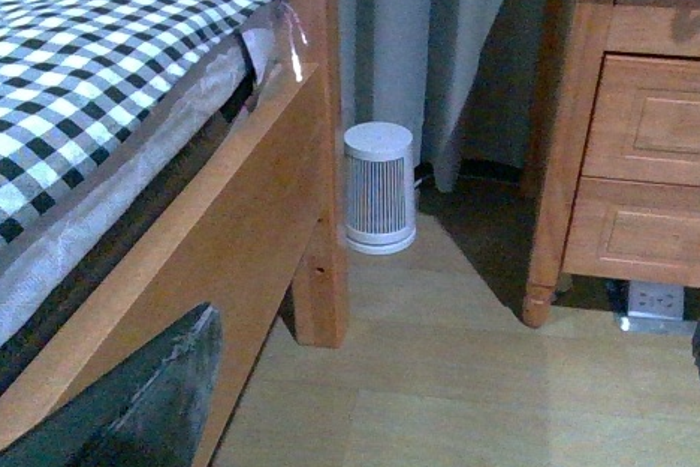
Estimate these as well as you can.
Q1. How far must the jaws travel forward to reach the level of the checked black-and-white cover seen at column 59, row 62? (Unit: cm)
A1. 21.0 centimeters

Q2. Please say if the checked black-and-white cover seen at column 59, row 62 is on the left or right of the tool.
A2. Left

